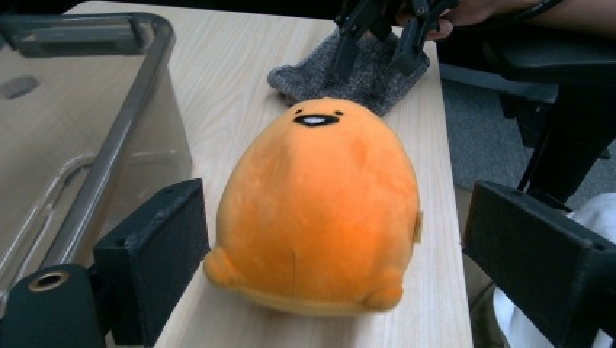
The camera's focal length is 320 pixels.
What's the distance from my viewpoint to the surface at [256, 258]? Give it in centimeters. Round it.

17 centimeters.

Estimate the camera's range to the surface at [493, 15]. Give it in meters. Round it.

It's 0.35 meters away.

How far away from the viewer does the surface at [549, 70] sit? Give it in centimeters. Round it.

32 centimeters from the camera.

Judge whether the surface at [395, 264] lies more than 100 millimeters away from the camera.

yes

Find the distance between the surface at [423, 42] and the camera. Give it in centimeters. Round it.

Somewhere near 26 centimeters.

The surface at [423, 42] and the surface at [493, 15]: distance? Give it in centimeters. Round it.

Looks like 16 centimeters.

